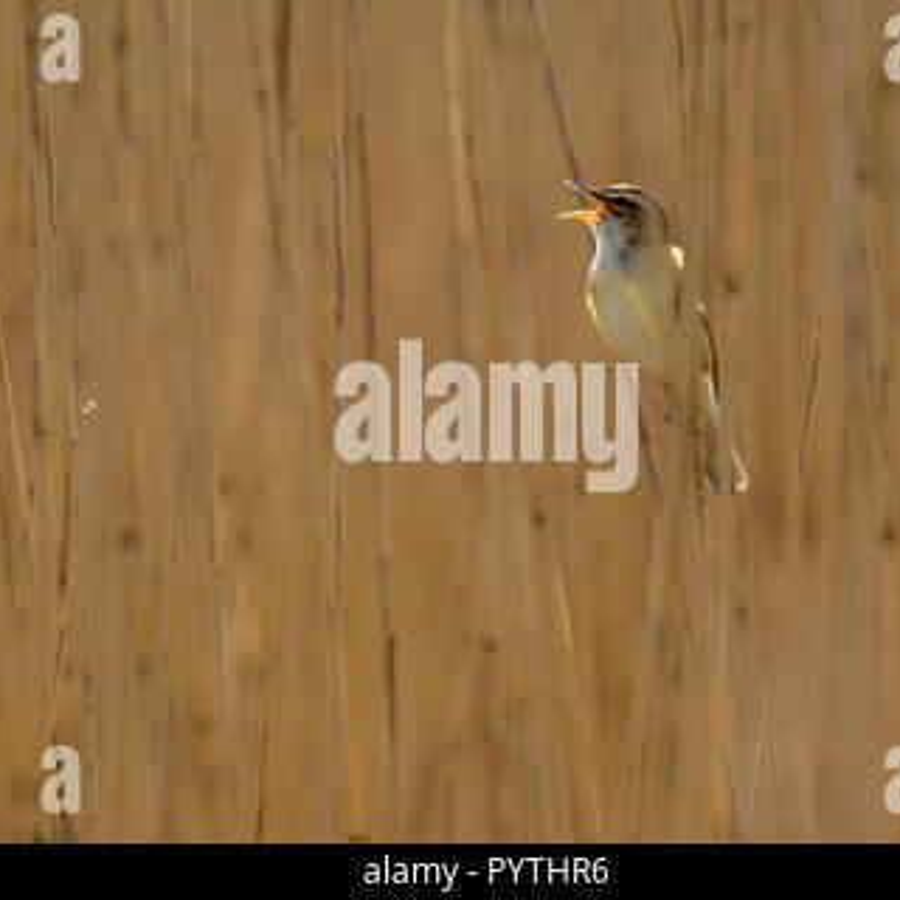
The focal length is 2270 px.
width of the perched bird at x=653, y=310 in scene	0.037m.
